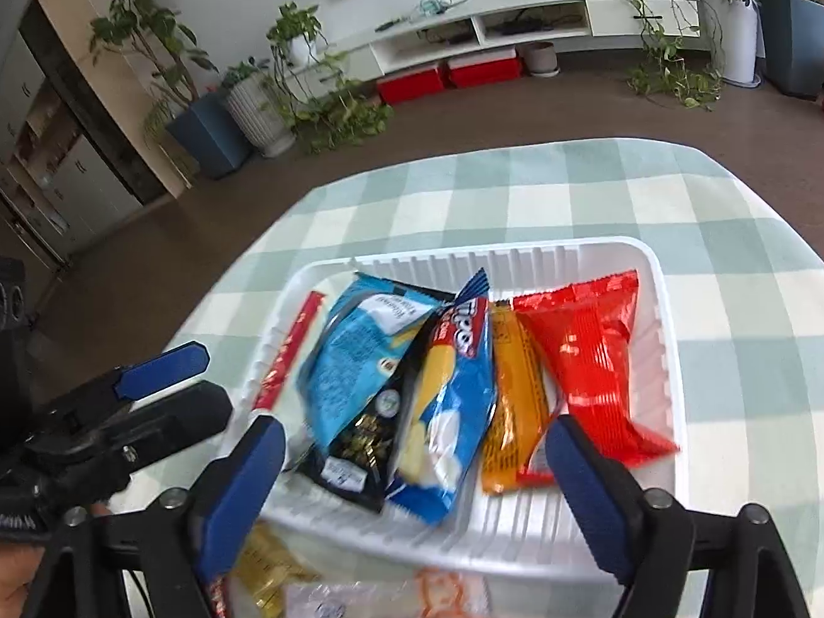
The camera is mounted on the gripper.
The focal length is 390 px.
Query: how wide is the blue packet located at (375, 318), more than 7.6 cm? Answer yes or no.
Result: No.
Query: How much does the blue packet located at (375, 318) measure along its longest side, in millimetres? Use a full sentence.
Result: The maximum extent of the blue packet located at (375, 318) is roughly 90 mm.
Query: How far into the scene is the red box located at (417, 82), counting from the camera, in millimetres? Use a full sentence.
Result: From the lens, the red box located at (417, 82) is about 1567 mm away.
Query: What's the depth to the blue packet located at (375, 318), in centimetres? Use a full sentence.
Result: In this image, the depth of the blue packet located at (375, 318) is roughly 19.8 cm.
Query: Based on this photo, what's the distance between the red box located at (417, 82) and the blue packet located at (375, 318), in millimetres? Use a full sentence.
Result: Going straight from the red box located at (417, 82) to the blue packet located at (375, 318) covers 1741 mm.
